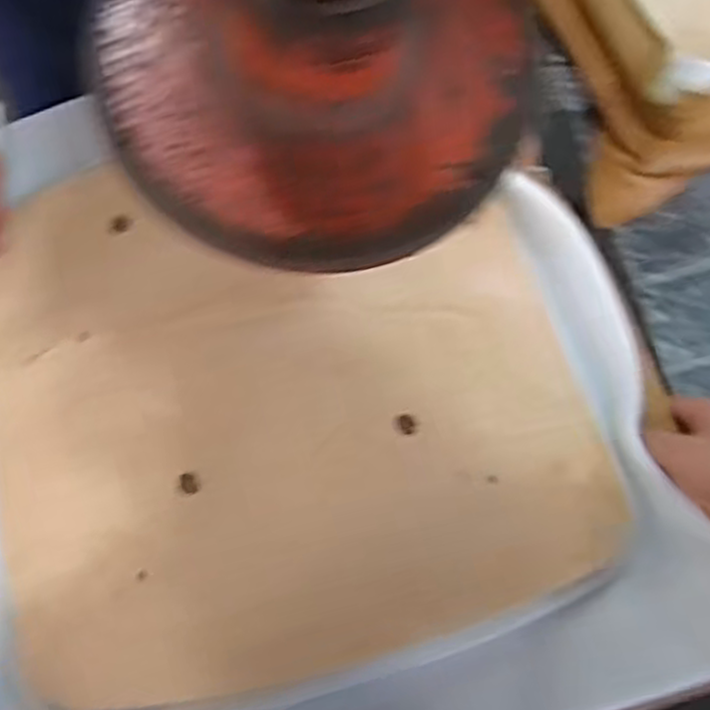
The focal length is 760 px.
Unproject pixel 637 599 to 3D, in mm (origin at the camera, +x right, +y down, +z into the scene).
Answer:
(210, 187, 574)

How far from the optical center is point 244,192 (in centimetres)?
24.4

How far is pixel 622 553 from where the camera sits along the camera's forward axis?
1.916ft

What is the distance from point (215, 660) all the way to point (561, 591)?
27.0 cm

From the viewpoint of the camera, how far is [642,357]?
63.9cm

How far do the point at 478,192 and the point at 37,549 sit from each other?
418 mm

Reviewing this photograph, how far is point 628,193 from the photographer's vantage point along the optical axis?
1114 mm

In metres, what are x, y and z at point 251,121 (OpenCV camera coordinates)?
(-0.034, -0.071, 0.252)

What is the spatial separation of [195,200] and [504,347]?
41.0 cm

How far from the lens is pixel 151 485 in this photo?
1.778 feet

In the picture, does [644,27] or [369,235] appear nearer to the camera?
[369,235]

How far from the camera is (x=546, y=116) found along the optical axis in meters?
1.226

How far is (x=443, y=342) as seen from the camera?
610 mm

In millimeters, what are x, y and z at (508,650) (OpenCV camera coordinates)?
(116, 226, 563)

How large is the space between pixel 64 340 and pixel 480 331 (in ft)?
1.064

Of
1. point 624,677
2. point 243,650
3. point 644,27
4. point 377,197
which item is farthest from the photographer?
point 644,27

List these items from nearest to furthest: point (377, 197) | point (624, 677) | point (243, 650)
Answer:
1. point (377, 197)
2. point (243, 650)
3. point (624, 677)

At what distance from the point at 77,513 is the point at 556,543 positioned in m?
0.365

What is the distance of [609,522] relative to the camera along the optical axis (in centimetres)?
58.8

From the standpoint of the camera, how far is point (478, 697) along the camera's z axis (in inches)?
22.08

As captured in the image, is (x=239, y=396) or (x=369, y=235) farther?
(x=239, y=396)

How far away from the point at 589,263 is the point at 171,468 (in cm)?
37.0
